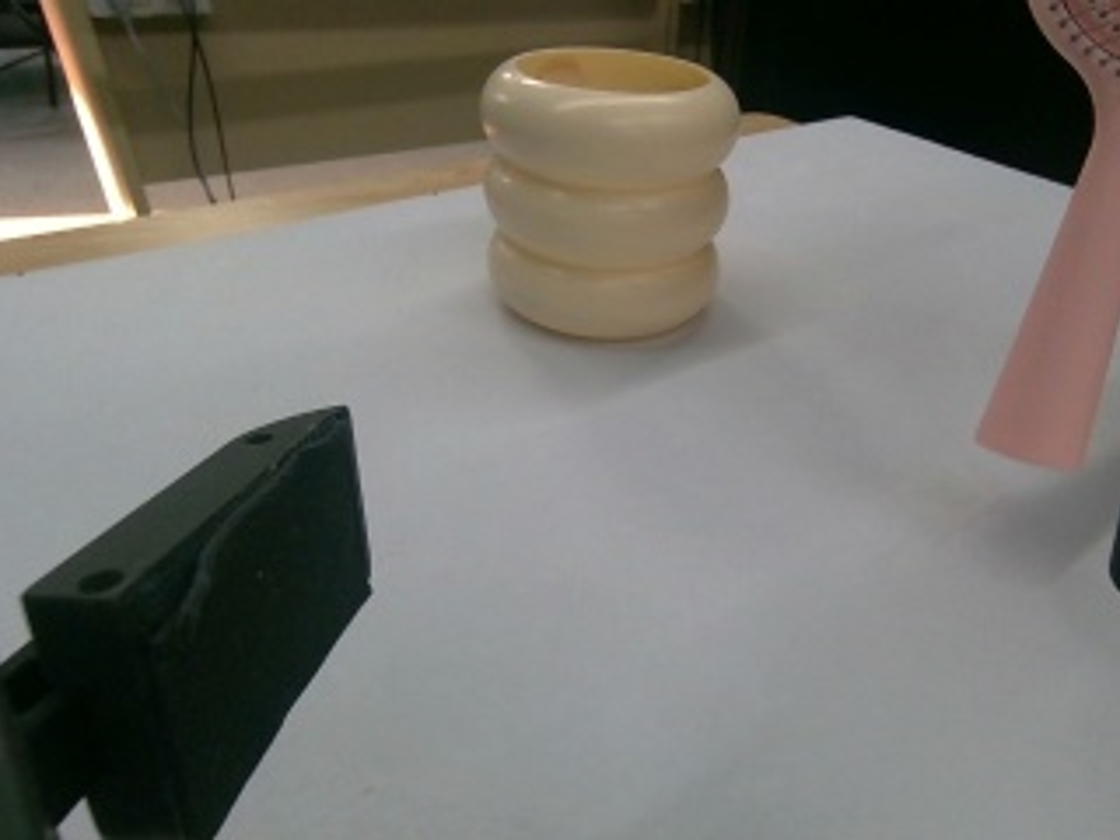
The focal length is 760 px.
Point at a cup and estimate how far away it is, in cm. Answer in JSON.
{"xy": [610, 120], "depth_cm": 26.8}
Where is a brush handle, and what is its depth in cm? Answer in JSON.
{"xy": [1037, 425], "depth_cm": 22.2}
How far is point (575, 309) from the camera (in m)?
0.310
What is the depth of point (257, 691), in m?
0.071
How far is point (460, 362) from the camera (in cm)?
30.4
